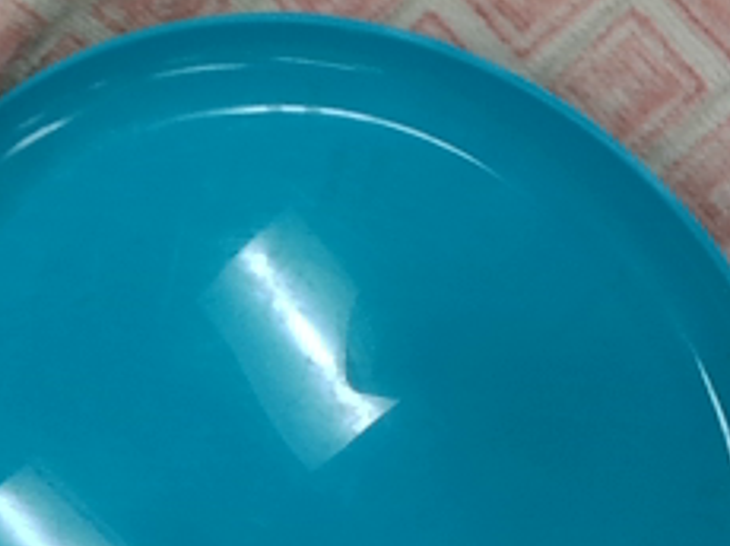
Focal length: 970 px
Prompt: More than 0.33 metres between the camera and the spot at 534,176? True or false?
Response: false

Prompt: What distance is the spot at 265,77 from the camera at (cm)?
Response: approximately 16.0 centimetres

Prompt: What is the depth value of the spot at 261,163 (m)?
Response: approximately 0.163 metres

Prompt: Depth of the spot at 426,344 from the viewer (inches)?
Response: approximately 6.1 inches

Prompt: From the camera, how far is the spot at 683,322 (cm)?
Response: approximately 14.2 centimetres

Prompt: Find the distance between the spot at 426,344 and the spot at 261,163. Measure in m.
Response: approximately 0.041 metres

